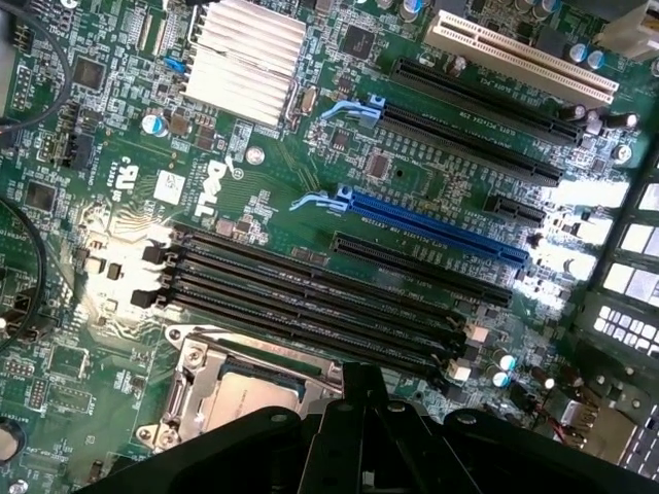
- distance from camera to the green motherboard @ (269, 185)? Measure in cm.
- 18.5 centimeters
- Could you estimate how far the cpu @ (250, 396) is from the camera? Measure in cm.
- 19.4 centimeters
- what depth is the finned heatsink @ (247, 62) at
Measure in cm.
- 16.7 centimeters
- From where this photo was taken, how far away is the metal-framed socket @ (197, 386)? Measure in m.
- 0.192 meters
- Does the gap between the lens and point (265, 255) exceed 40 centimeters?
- No
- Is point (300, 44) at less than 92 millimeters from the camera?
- No
